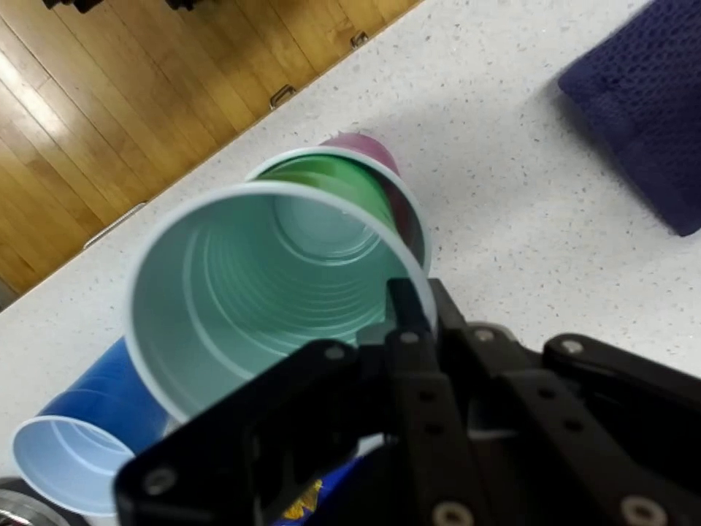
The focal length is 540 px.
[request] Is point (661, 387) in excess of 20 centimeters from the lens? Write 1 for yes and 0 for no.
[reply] 0
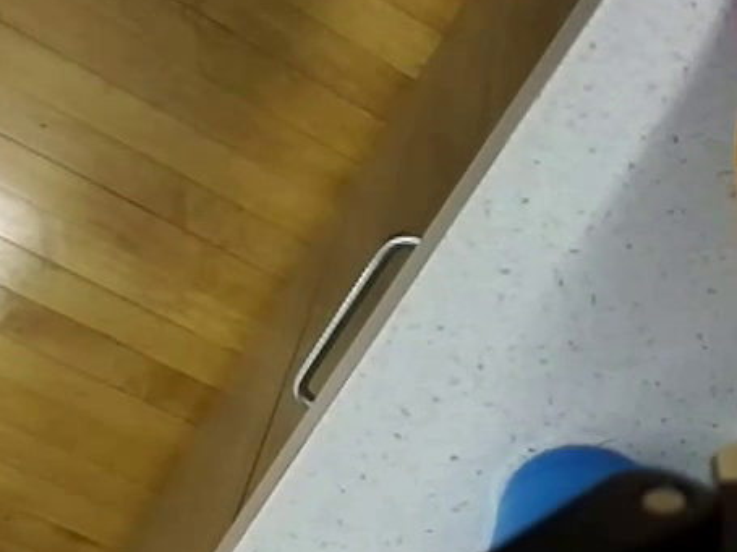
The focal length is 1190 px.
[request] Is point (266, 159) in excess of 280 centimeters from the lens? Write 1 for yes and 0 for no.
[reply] 0
